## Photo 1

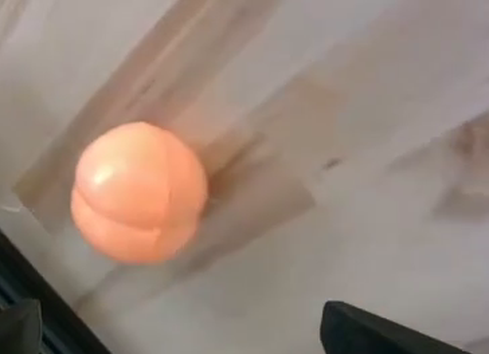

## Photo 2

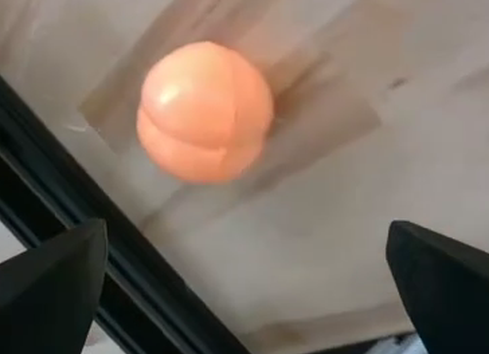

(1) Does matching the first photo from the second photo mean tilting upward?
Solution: Yes
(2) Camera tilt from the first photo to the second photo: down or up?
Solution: Down
